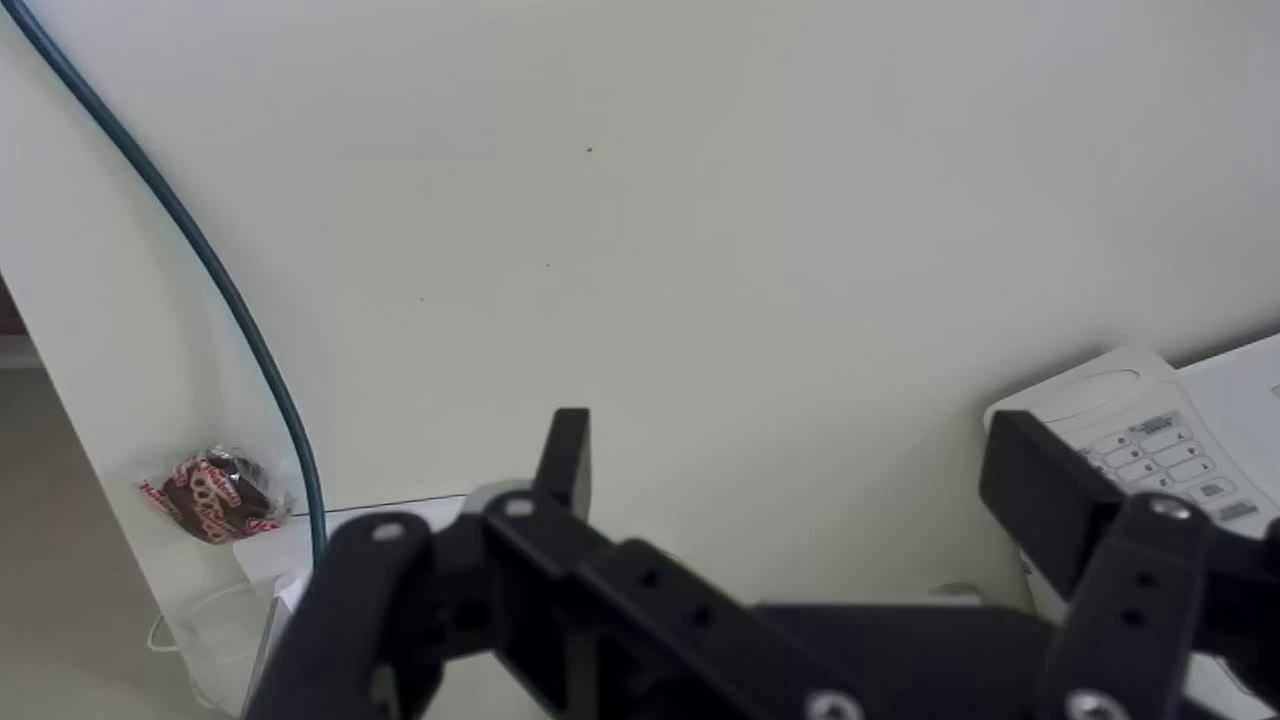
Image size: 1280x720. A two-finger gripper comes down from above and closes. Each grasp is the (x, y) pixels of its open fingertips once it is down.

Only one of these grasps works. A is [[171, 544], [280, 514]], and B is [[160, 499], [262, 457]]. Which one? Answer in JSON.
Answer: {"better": "B", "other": "finger_hits_object"}

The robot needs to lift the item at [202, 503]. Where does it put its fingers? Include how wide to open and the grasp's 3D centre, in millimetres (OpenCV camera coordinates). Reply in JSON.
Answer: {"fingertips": [[193, 442], [289, 530]], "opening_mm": 89, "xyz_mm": [-273, 86, 500]}

